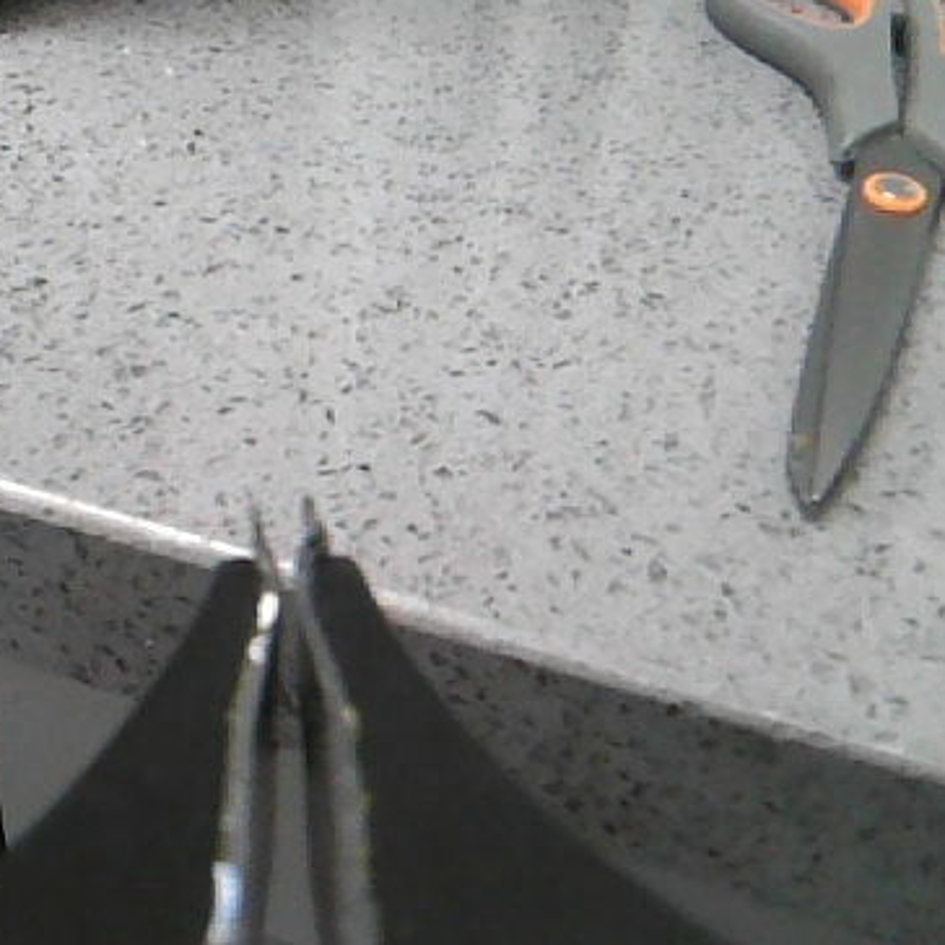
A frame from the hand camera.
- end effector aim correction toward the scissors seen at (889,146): right 11.6 centimetres; up 1.1 centimetres
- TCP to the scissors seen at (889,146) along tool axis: 14.6 centimetres
